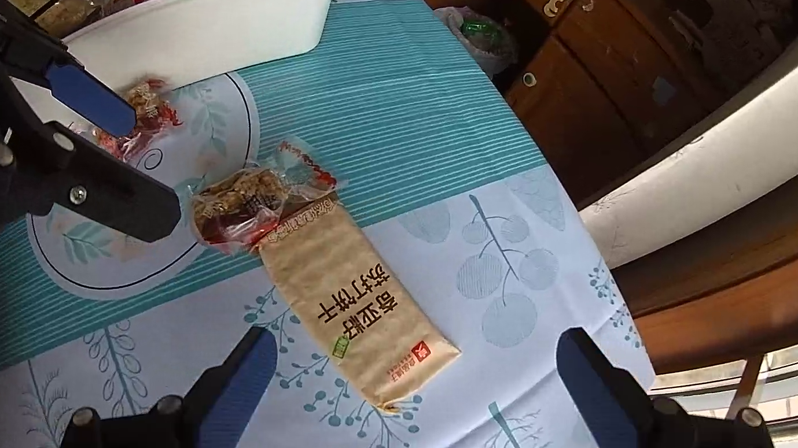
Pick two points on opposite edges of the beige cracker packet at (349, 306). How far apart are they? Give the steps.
Physical span ~ 5.6 cm
Edges: (311, 337), (393, 273)
Apparent span = sqrt((393 - 311)**2 + (337 - 273)**2) = 104 px
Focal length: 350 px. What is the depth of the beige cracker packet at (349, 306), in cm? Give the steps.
Depth = focal length * physical span / apparent span = 350 * 5.6 / 104 = 18.8 cm
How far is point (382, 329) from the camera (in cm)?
17.9
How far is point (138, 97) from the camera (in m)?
0.165
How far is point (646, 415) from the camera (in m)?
0.062
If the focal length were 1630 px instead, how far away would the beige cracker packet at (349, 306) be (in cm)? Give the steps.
Depth = focal length * physical span / apparent span = 1630 * 5.6 / 104 = 87.8 cm
